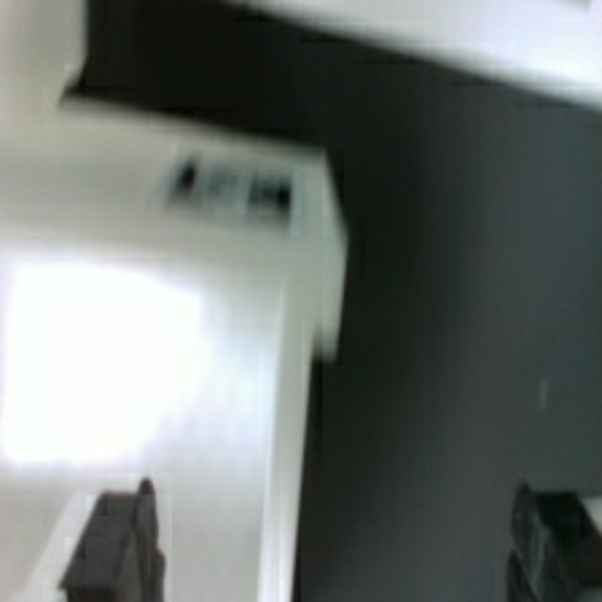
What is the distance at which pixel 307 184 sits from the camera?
9.0 cm

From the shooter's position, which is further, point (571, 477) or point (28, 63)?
point (571, 477)

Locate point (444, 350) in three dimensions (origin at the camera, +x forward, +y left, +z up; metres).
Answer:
(0.113, -0.037, -0.008)

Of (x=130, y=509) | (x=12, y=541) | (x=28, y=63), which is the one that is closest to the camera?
(x=130, y=509)

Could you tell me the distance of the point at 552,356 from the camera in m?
0.11

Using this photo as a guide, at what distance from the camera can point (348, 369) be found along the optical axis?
0.11 metres

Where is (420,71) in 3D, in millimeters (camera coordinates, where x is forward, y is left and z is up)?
(99, -27, 30)

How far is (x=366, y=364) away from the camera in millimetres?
112

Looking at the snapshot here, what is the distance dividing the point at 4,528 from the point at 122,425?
0.125ft

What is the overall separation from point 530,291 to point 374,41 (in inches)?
2.16

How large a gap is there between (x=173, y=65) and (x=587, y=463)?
0.13 metres

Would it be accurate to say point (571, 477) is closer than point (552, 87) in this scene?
No

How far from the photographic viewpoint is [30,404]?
0.11m

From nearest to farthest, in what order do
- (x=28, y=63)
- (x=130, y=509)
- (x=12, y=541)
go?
(x=130, y=509) → (x=28, y=63) → (x=12, y=541)

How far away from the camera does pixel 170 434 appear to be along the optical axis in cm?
11.3

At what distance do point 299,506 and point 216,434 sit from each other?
0.03 metres

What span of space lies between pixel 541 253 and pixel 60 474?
13.0 centimetres

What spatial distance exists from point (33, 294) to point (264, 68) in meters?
0.06

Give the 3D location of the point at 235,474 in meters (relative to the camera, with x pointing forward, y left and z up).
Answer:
(0.116, 0.019, -0.027)

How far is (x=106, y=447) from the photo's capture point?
11.2 cm

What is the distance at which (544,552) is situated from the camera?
0.248 ft

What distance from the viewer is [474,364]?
114 mm
